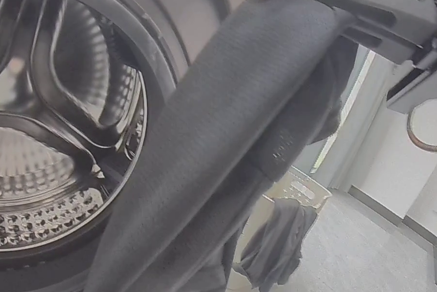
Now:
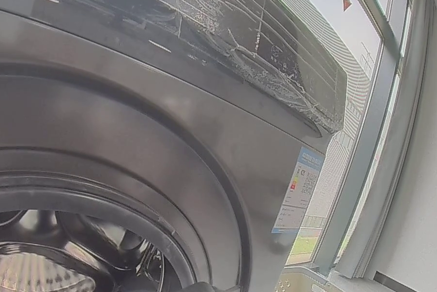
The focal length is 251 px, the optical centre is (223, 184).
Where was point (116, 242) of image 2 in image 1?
[95, 117]
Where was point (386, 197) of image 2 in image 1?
[370, 112]
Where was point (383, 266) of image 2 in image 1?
[358, 180]
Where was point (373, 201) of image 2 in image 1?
[356, 114]
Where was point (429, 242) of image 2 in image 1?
[406, 163]
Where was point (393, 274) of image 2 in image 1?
[367, 189]
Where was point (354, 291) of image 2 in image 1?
[329, 200]
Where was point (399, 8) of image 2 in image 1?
out of view
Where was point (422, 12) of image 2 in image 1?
out of view
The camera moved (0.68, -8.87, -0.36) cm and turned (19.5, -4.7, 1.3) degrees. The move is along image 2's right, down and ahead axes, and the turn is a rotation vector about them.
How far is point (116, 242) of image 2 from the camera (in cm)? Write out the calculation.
Match in image 1: (95, 117)
Lens distortion: too large to triangulate
Estimated depth ~ 51.3 cm
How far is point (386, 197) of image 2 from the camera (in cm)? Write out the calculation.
Match in image 1: (370, 112)
Lens distortion: too large to triangulate
Estimated depth ~ 177.0 cm
